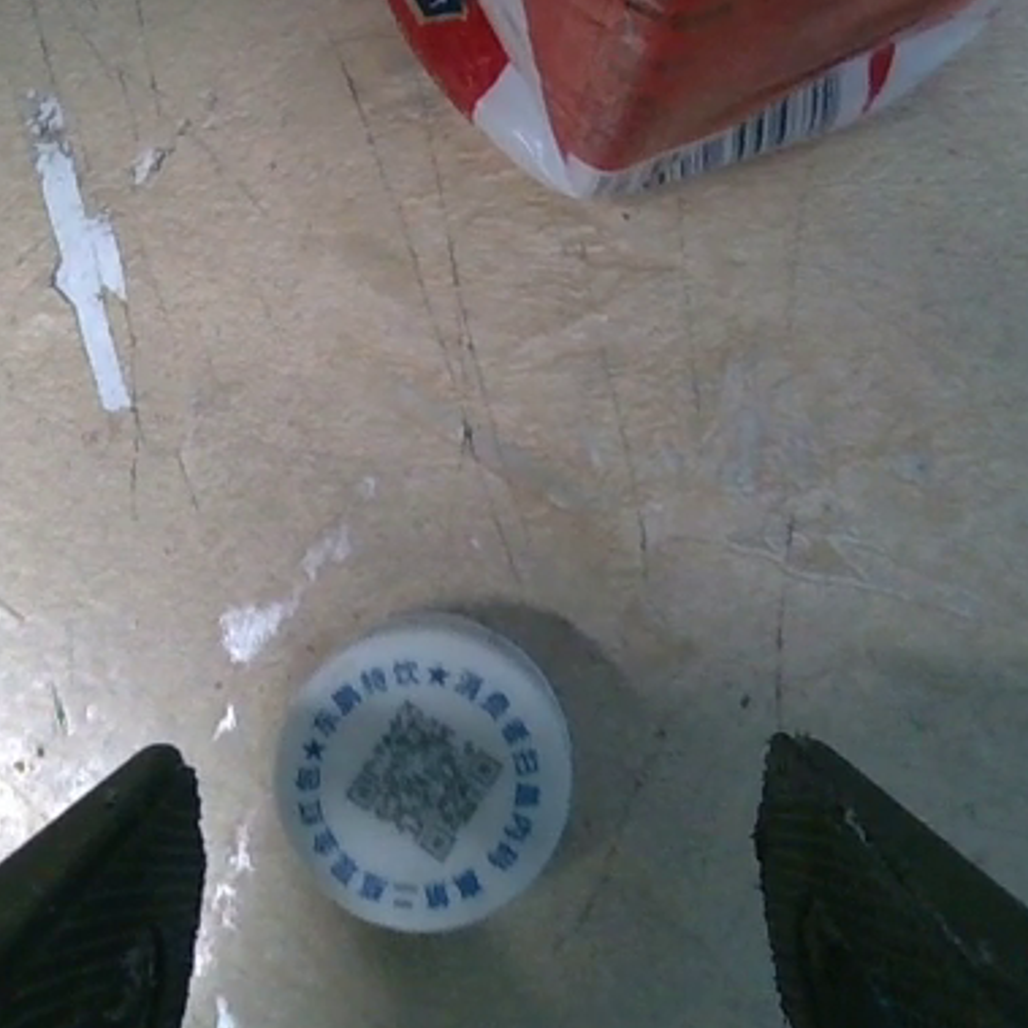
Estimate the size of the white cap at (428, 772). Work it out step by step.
Physical span ≈ 2.9 cm
Edge pixels: (301, 858), (552, 691)
Span in pixels = sqrt((552 - 301)^2 + (858 - 691)^2) = 301 px
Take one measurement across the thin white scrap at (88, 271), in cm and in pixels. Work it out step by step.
Physical span ≈ 3.7 cm
Edge pixels: (59, 102), (112, 410)
Span in pixels = sqrt((112 - 59)^2 + (410 - 102)^2) = 313 px
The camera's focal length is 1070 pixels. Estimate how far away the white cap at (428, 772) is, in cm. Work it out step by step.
Depth = focal length * physical span / span in pixels = 1070 * 2.9 / 301 = 10.3 cm
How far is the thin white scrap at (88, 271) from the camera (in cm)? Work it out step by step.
Depth = focal length * physical span / span in pixels = 1070 * 3.7 / 313 = 12.6 cm
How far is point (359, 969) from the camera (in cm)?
11.3
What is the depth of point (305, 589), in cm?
11.7
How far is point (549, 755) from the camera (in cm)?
10.4
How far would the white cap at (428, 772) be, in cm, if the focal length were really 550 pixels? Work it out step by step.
Depth = focal length * physical span / span in pixels = 550 * 2.9 / 301 = 5.3 cm
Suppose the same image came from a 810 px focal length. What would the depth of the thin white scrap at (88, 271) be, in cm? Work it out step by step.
Depth = focal length * physical span / span in pixels = 810 * 3.7 / 313 = 9.6 cm
